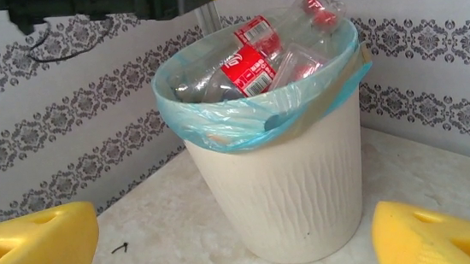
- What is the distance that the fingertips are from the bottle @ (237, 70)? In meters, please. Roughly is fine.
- around 0.31 meters
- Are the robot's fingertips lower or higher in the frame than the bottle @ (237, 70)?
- lower
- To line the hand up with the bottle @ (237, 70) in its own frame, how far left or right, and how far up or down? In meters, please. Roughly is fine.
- 0.01 meters to the right / 0.08 meters down
